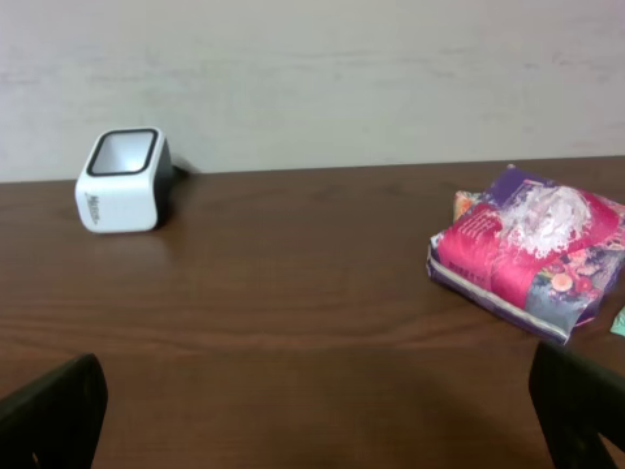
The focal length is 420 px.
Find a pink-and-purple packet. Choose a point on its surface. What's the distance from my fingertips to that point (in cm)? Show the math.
Where the fingertips would meet: at (307, 387), depth ≈ 9.5 cm
Pink-and-purple packet: at (530, 254), depth ≈ 31.1 cm
Ahead = object depth − fingertip depth = 31.1 − 9.5 = 21.6 cm
Right of the fingertips ≈ 16.4 cm
Down from the fingertips ≈ -1.9 cm
Straight-line distance = √(ahead² + right² + down²) = √(21.6² + 16.4² + (-1.9)²) = 27.2 cm
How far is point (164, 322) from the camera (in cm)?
35.5
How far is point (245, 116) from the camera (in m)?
0.57
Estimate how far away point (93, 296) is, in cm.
38.9
